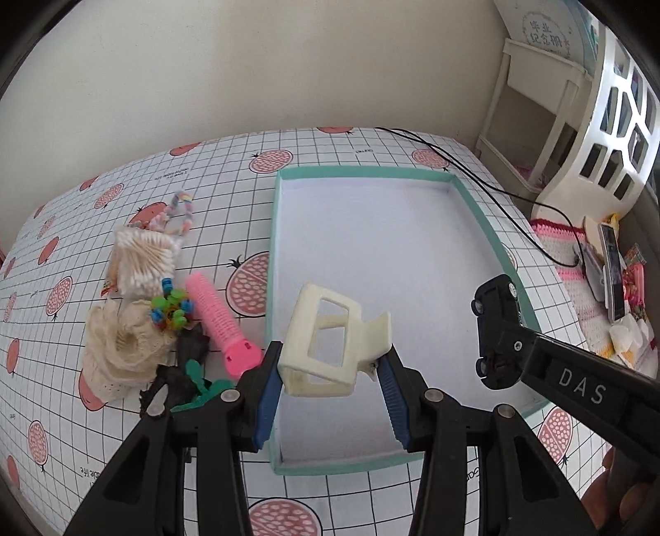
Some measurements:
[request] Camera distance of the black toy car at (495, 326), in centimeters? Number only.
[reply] 12.8
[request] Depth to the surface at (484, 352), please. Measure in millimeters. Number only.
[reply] 139
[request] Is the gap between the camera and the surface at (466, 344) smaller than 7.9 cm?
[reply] no
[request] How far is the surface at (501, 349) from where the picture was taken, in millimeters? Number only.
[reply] 117
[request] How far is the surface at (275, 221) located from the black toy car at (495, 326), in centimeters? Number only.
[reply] 20.0
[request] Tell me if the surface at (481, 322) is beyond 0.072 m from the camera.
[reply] yes
